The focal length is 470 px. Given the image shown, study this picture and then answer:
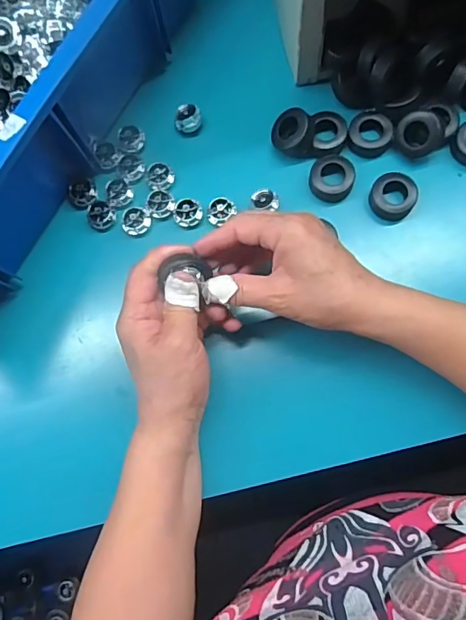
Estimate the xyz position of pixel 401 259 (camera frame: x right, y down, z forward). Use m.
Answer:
(0.145, -0.043, 0.402)

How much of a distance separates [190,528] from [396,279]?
259 millimetres

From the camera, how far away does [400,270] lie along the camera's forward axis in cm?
40.0

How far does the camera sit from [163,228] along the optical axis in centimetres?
41.8

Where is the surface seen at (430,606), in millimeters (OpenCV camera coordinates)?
(99, 149, 235)

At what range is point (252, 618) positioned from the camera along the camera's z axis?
285mm

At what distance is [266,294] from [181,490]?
0.153 m

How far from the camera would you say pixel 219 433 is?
0.395 m

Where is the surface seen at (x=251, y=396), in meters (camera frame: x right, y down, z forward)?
(0.016, 0.075, 0.403)

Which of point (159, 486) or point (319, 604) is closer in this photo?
point (319, 604)

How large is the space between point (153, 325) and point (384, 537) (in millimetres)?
213

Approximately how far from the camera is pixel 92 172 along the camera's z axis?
0.431 m

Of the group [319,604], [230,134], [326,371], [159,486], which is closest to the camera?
[319,604]

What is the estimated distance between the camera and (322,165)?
403 mm

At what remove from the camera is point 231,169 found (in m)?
0.435

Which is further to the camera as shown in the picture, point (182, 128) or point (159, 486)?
point (182, 128)

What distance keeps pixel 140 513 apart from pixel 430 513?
0.631ft

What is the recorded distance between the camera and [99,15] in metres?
0.340

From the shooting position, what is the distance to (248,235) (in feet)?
1.073

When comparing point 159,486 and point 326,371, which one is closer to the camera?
point 159,486

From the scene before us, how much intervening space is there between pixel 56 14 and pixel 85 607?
0.446m

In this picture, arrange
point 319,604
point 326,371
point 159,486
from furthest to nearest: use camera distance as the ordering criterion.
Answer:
point 326,371 > point 159,486 > point 319,604

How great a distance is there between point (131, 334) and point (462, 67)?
0.349 meters
